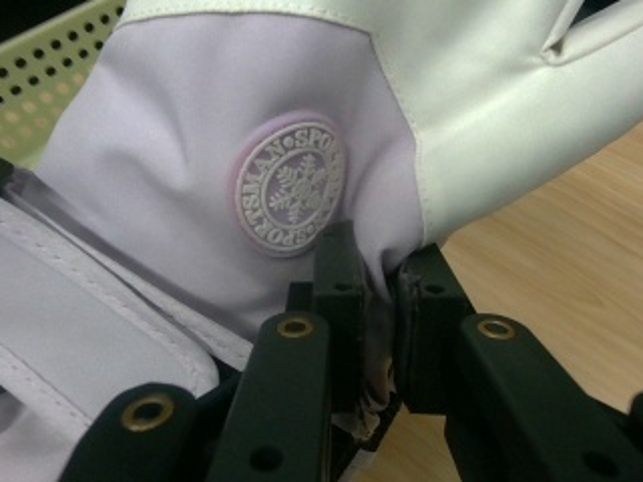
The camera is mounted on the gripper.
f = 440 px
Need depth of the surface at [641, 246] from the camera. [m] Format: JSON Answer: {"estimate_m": 0.287}
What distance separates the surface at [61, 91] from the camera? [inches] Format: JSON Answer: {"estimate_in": 14.5}
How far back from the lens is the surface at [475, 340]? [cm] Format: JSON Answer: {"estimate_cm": 6.8}
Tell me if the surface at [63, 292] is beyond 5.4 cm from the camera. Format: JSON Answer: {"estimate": true}
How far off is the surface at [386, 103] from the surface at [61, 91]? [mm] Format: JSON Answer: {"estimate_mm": 373}
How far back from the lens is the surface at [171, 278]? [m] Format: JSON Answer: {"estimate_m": 0.097}
